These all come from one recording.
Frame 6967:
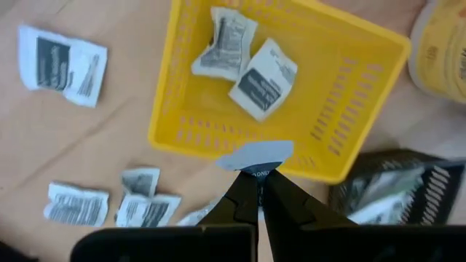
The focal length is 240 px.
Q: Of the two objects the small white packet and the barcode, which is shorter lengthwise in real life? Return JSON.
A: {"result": "barcode"}
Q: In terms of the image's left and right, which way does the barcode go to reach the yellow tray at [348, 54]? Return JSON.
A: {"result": "right"}
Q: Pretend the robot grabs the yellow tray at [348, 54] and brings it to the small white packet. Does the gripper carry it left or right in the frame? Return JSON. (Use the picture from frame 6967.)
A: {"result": "left"}
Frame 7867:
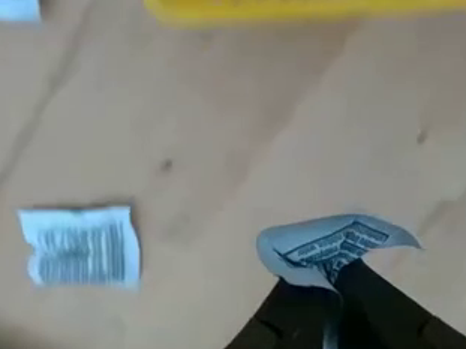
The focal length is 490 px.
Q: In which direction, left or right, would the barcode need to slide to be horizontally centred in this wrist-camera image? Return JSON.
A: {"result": "right"}
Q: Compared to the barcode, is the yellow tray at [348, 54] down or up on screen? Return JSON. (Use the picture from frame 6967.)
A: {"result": "up"}
